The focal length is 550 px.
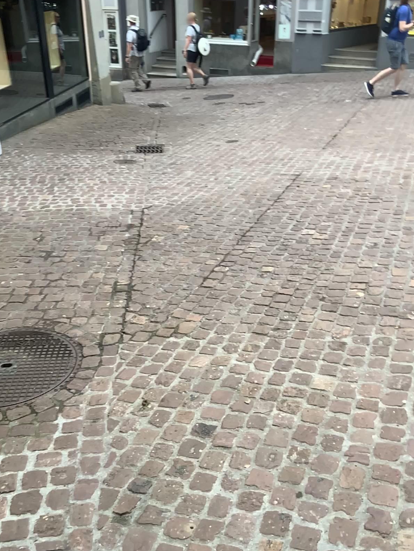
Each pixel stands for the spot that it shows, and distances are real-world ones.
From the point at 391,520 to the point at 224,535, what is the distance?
0.54m

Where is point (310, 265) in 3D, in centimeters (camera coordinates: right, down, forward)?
(69, -6, 368)

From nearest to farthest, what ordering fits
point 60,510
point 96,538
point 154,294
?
point 96,538 < point 60,510 < point 154,294

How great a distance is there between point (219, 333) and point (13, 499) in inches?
53.1

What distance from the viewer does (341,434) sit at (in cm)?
216

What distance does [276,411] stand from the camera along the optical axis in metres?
2.34

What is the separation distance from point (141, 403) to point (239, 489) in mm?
694

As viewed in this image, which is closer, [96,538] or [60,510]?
[96,538]

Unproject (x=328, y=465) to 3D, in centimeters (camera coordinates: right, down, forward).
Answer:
(45, 70, 202)

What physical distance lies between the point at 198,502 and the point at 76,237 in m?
2.97

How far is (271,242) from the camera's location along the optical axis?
4.15m

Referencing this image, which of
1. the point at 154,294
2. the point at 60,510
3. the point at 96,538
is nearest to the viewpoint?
the point at 96,538

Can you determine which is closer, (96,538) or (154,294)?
(96,538)

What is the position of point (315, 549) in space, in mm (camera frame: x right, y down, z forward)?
(337, 850, 1704)

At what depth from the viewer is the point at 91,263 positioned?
4003 mm

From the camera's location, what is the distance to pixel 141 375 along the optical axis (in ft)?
8.86

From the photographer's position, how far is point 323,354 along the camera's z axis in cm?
268

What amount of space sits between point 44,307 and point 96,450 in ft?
4.55

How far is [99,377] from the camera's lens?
270cm

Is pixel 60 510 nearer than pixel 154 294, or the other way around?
pixel 60 510

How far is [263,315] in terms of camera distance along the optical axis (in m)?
3.12

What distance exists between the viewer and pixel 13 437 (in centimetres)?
230

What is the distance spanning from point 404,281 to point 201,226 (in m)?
1.85
